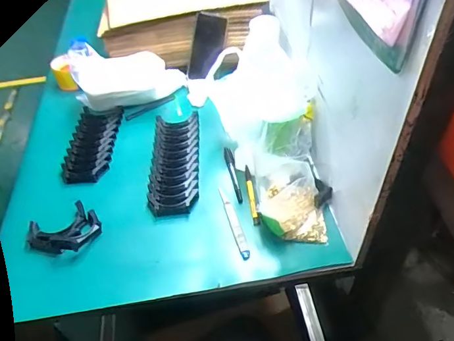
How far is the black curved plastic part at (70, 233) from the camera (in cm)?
67.3
